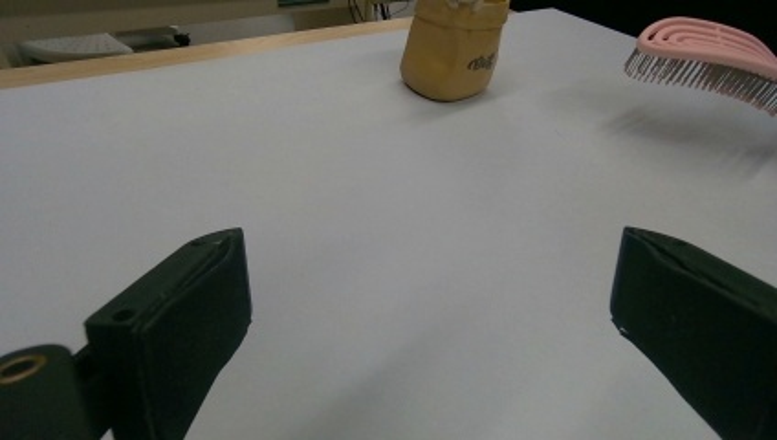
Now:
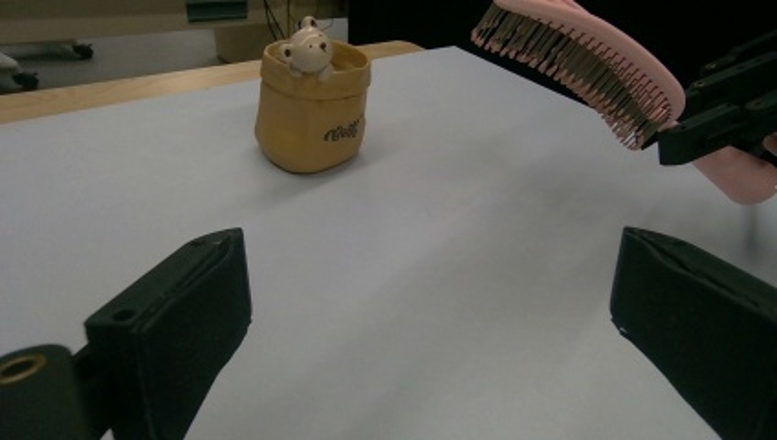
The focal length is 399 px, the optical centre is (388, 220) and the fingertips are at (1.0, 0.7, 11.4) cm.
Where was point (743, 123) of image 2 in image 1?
out of view
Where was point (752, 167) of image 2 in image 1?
out of view
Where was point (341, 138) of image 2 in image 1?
[481, 68]
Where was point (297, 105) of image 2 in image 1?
[450, 34]
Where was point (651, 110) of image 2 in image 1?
out of view
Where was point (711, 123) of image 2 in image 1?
out of view
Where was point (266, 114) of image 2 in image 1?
[416, 47]
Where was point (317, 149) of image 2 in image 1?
[461, 77]
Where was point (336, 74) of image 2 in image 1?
[486, 6]
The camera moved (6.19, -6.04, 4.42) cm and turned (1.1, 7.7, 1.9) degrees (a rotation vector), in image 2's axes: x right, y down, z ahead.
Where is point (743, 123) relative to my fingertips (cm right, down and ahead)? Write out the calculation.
Same point in image 1: out of view, so can't triangulate
Depth by eye ≈ 21.2 cm
Right of the camera = (x − centre x) × depth / focal length = (743 − 388) × 21.2 / 399 = 18.9 cm
Down from the camera = (y − centre y) × depth / focal length = (123 − 220) × 21.2 / 399 = -5.2 cm
From the fingertips = (right, down, depth) − fingertips = (18.9, -5.2, 21.2) − (1.0, 0.7, 11.4) = (17.9, -5.9, 9.8) cm
Would closing now pinch that exact spot? no
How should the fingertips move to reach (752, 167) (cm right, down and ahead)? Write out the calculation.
Same point in image 1: out of view, so can't triangulate
Depth by eye ≈ 24.4 cm
Right of the camera ≈ 22.5 cm
Down from the camera ≈ -3.3 cm
From the fingertips = (right, down, depth) − fingertips = (22.5, -3.3, 24.4) − (1.0, 0.7, 11.4) = (21.5, -4.0, 13.0) cm
Would closing now pinch that exact spot? no
